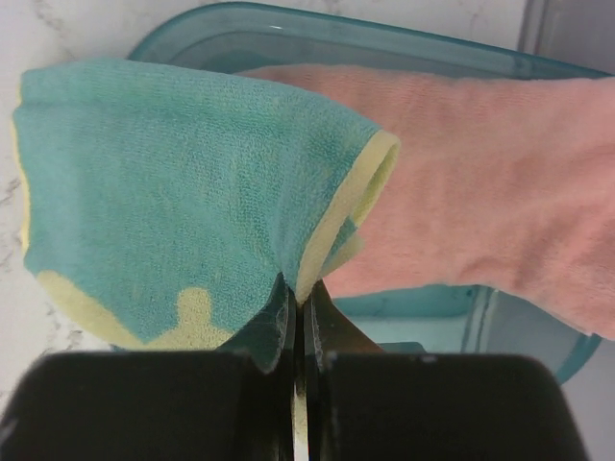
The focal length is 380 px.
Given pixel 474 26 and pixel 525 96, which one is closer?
pixel 525 96

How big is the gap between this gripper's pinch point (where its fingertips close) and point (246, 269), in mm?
32

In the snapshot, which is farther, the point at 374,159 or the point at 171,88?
the point at 171,88

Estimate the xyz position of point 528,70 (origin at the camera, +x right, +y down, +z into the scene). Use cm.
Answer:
(13.5, -9.7, 22.5)

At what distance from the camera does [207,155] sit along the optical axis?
0.164m

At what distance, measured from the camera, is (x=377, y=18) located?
0.911ft

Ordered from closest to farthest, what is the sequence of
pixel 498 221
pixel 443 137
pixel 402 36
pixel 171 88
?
pixel 171 88
pixel 402 36
pixel 443 137
pixel 498 221

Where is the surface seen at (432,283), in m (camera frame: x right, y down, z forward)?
(0.109, 0.045, 0.320)

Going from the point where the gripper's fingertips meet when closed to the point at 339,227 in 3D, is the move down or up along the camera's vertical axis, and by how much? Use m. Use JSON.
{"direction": "up", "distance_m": 0.022}

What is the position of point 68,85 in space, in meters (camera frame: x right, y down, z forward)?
(-0.128, -0.079, 0.201)

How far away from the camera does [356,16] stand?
27.5 centimetres

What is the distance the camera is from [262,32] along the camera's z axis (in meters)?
0.191

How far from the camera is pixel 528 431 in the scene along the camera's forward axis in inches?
1.19

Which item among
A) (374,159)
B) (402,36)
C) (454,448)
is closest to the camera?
(454,448)

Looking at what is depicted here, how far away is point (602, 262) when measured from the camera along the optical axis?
10.30 inches

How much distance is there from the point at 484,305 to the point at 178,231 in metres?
0.305

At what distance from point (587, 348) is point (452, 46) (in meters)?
0.265

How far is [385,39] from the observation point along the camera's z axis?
204mm

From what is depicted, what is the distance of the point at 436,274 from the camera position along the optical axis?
31.2 centimetres

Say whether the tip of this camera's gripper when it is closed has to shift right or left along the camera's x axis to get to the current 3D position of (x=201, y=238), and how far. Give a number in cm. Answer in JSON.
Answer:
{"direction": "left", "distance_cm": 4.9}

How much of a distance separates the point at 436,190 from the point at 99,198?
0.700 feet

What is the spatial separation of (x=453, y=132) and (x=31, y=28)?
27.9 cm

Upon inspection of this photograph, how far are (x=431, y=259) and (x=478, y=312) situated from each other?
0.357ft

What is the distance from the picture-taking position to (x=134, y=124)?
0.591ft

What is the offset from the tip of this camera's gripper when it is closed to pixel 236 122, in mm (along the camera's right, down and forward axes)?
(-27, -66, 6)

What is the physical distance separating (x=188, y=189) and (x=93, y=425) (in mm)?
152

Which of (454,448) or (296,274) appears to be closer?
(454,448)
